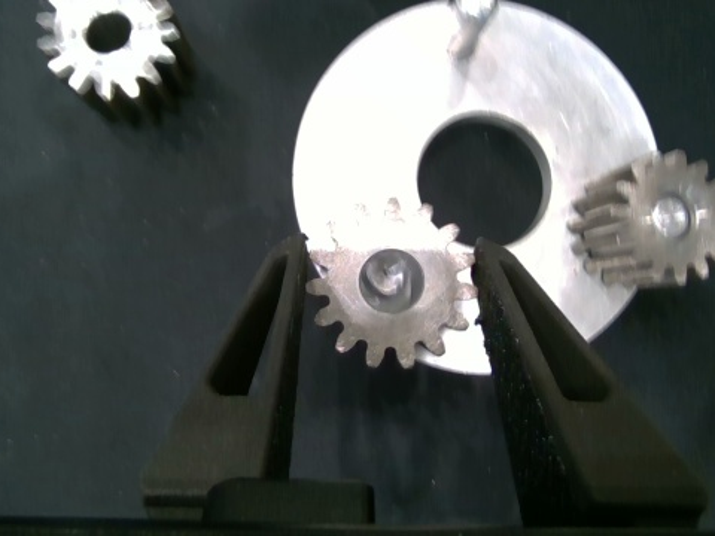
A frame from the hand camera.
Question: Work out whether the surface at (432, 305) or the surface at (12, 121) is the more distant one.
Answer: the surface at (12, 121)

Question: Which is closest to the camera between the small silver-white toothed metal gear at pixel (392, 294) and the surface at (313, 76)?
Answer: the small silver-white toothed metal gear at pixel (392, 294)

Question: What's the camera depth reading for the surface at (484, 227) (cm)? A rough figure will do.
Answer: 18 centimetres

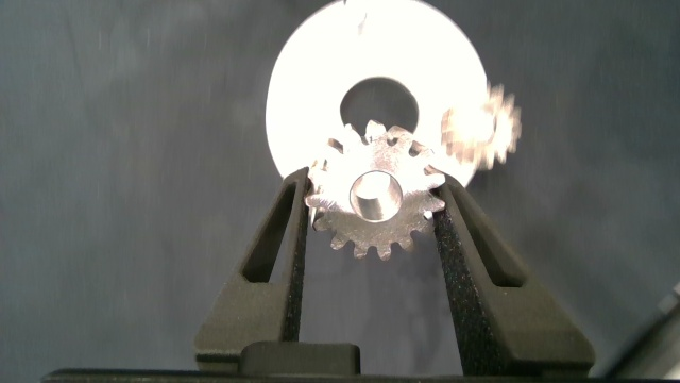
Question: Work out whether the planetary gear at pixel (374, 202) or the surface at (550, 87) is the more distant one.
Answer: the surface at (550, 87)

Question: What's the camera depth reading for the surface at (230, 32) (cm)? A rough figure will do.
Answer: 21 centimetres

